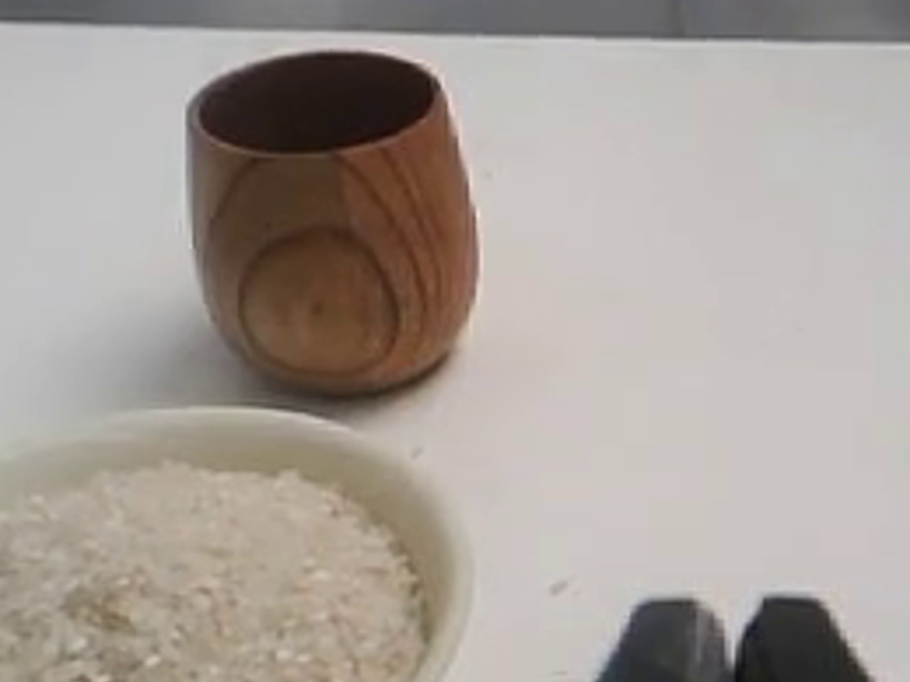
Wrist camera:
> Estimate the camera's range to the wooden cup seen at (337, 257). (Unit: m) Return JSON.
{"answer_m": 0.439}
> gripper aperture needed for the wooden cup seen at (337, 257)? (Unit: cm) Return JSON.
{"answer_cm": 7.3}
